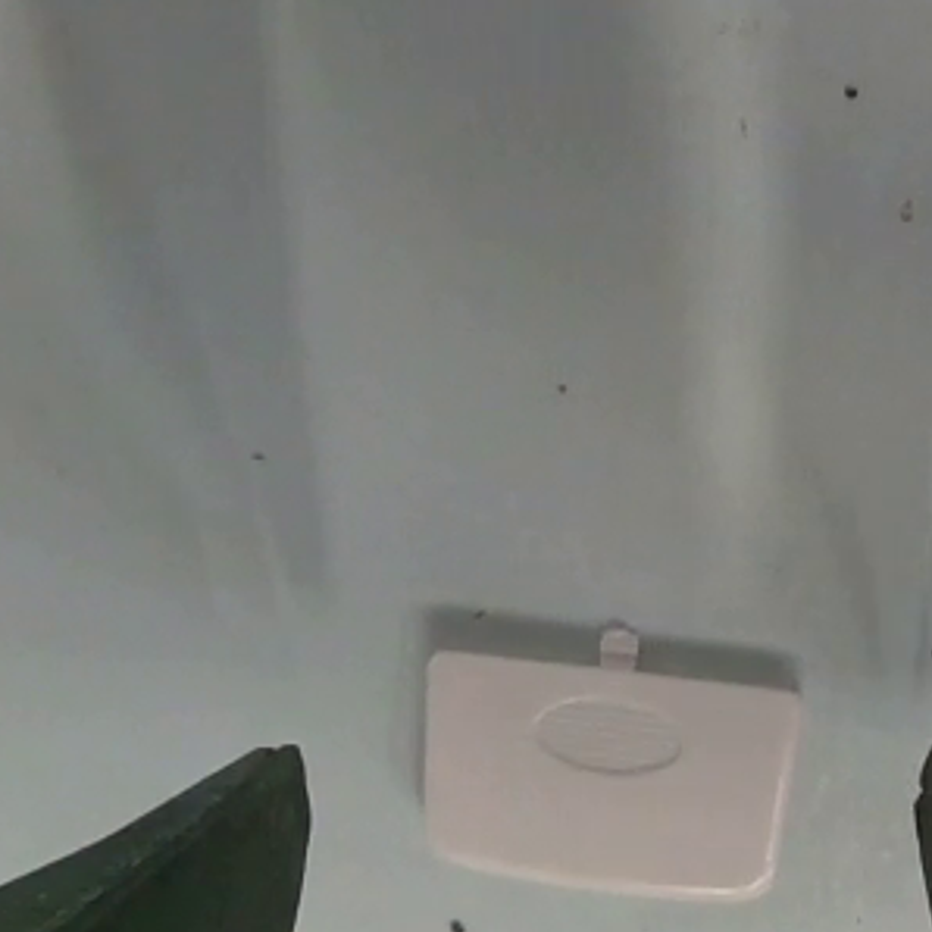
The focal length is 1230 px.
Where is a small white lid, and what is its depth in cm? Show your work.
Position in the image: (617, 777)
Endpoints: (426, 731), (787, 787)
Apparent size = sqrt((787 - 426)^2 + (787 - 731)^2) = 365 px
Real size: about 5.0 cm
Depth = focal length * real size / apparent size = 1230 * 5.0 / 365 = 16.8 cm
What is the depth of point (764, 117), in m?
0.126
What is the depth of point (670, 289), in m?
0.136
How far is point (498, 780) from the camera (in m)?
0.173
